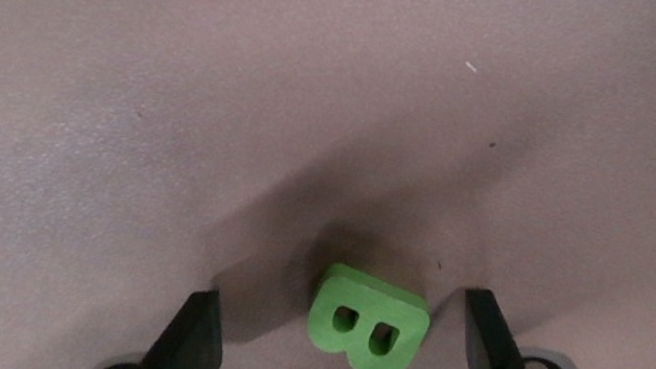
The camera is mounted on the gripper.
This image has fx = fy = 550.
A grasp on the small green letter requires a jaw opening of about 3 cm.
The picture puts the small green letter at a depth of 15 cm.
